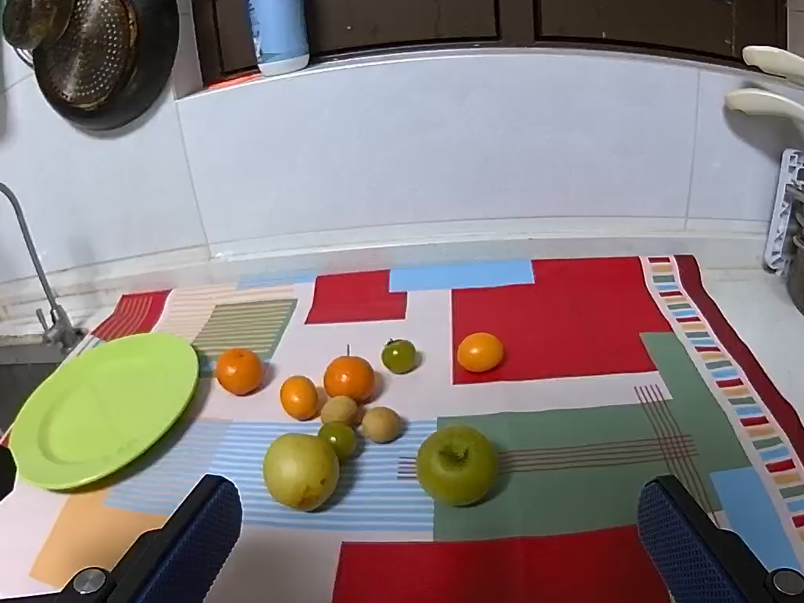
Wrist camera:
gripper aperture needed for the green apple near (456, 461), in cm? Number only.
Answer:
4.7
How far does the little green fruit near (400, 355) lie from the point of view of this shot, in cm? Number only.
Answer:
39.5
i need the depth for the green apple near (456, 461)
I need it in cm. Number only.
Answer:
27.1
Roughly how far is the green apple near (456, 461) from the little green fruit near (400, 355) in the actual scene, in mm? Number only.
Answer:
143
